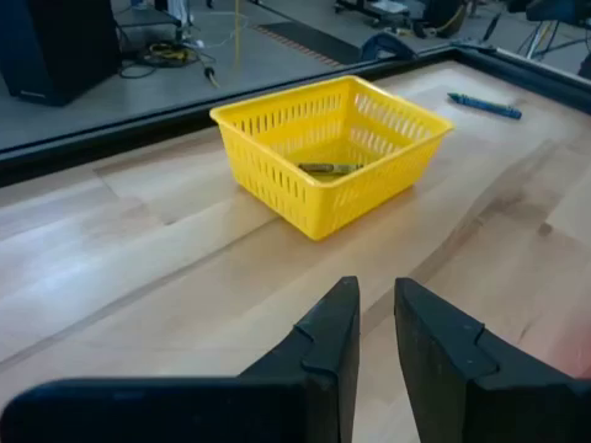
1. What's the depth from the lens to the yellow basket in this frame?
362 millimeters.
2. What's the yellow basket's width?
167 millimeters.
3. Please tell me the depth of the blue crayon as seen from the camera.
497 millimeters.
